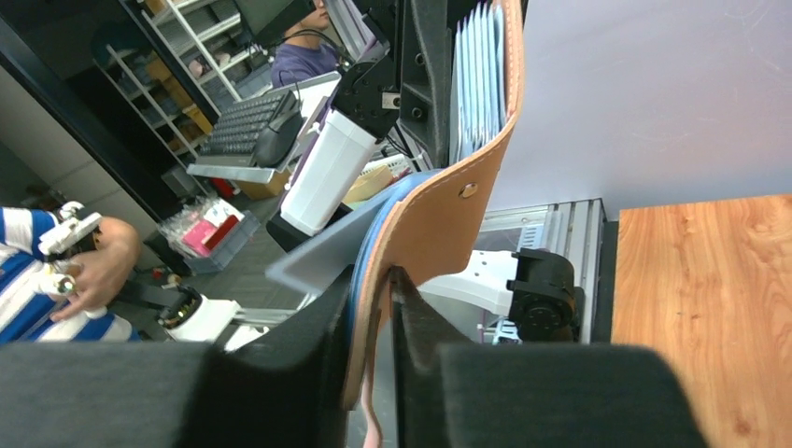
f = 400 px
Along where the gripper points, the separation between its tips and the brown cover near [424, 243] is 0.7 cm.
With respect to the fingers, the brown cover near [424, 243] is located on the right.
